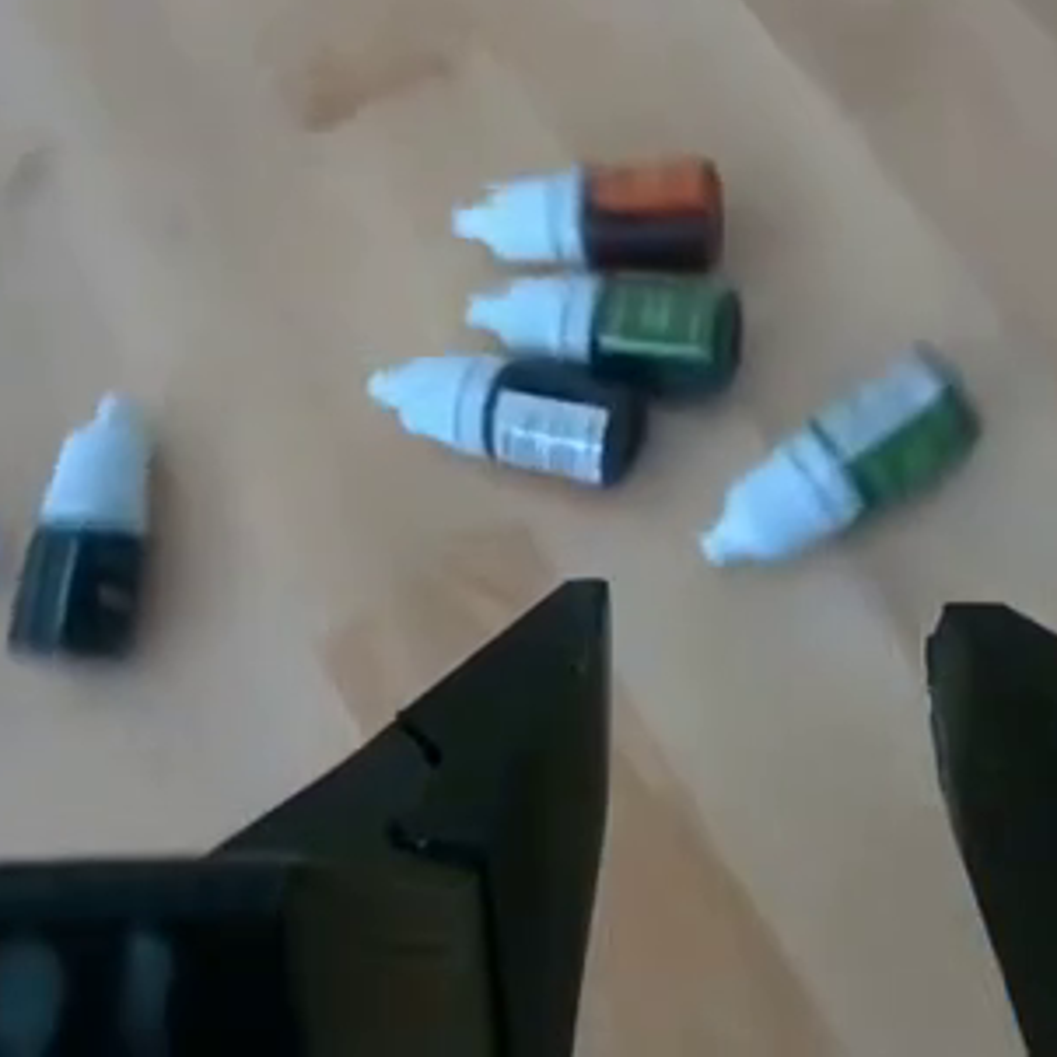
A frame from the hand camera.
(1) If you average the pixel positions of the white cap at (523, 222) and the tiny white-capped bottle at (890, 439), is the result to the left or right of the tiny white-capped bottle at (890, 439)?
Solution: left
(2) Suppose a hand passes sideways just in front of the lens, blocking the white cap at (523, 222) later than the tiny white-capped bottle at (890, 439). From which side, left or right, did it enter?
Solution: right
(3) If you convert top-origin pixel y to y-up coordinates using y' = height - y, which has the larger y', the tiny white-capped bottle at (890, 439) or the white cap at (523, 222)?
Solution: the white cap
